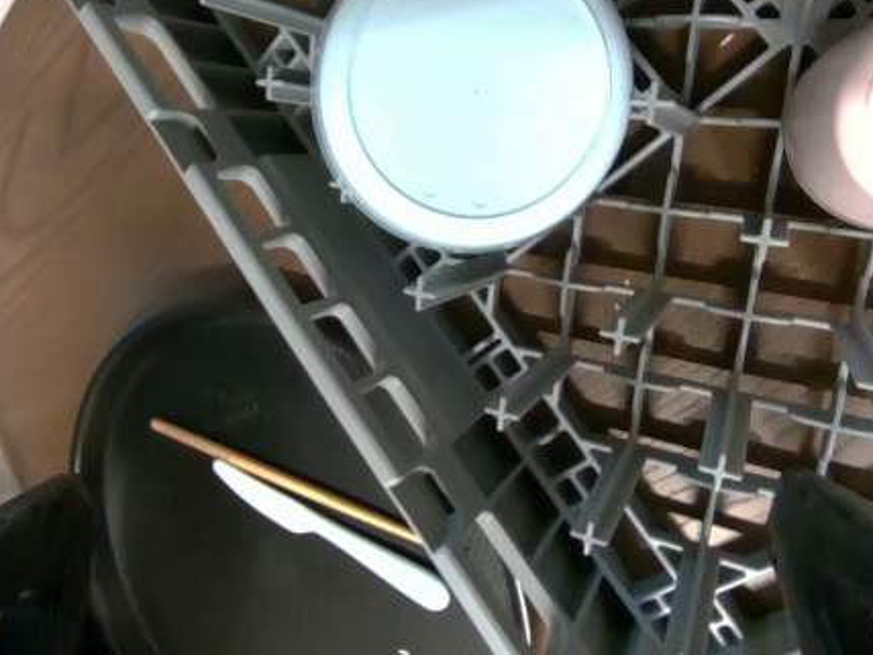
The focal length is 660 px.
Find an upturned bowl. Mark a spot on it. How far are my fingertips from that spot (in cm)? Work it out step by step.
Where the fingertips would meet: at (431, 527), depth ≈ 9.5 cm
Upturned bowl: at (472, 72), depth ≈ 20.0 cm
Forward = object depth − fingertip depth = 20.0 − 9.5 = 10.5 cm
Right of the fingertips ≈ 1.2 cm
Down from the fingertips ≈ -9.9 cm
Straight-line distance = √(forward² + right² + down²) = √(10.5² + 1.2² + (-9.9)²) = 14.5 cm
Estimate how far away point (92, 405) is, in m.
0.478
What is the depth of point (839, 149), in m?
0.171
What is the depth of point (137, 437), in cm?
47.7
